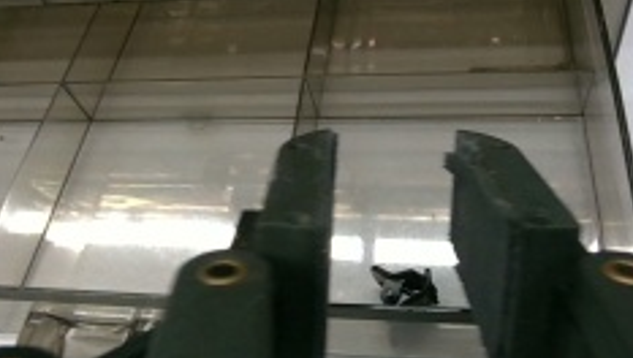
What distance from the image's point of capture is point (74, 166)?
0.588 feet

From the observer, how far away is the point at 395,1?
195 mm

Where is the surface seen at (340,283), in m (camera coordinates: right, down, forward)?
(0.006, 0.025, 0.144)

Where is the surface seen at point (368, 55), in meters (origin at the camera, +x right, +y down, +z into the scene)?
(0.016, -0.039, 0.184)

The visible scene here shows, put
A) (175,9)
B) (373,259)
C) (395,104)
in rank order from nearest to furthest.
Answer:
(373,259)
(395,104)
(175,9)

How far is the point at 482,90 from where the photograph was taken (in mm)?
168

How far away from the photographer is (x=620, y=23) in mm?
141

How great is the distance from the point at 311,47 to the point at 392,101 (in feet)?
0.119

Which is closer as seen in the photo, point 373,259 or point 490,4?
point 373,259

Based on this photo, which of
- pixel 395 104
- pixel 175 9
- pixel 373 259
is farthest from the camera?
pixel 175 9

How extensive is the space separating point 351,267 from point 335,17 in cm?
9.0

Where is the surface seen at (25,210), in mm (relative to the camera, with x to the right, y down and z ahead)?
(-83, 9, 174)

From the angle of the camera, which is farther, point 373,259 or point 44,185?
point 44,185

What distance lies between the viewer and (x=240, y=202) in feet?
0.530

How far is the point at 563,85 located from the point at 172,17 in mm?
134

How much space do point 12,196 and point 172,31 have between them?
0.245 ft

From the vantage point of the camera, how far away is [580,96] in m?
0.160

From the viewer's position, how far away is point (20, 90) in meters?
0.203

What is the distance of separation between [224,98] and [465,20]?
0.265 ft

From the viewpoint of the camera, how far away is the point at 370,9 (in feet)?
0.638

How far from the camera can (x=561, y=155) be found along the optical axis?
5.98 inches

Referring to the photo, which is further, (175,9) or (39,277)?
(175,9)
